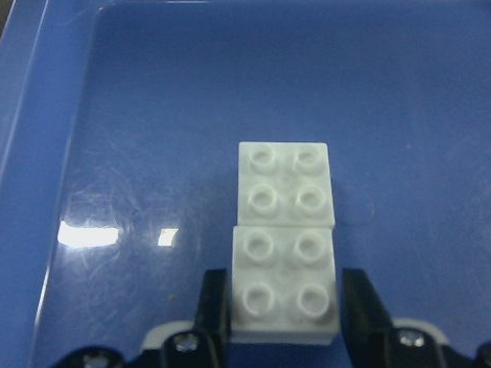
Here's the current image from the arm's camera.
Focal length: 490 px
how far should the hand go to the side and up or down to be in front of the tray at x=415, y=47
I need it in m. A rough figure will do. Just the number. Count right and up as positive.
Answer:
+0.07, +0.09
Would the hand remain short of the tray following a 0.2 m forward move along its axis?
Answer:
nope
